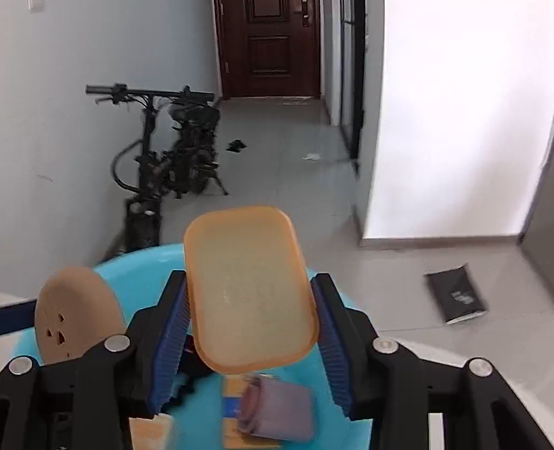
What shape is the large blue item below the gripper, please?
Round
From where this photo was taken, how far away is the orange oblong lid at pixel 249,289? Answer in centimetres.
roughly 11 cm
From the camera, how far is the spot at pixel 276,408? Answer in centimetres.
roughly 26 cm
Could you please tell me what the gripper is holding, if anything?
A pale orange, rounded oblong object
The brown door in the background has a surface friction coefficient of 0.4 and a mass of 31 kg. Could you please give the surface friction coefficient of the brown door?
0.4
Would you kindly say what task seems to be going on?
The gripper seems to be picking up or putting down a pale orange object over a round blue item with other things on it.
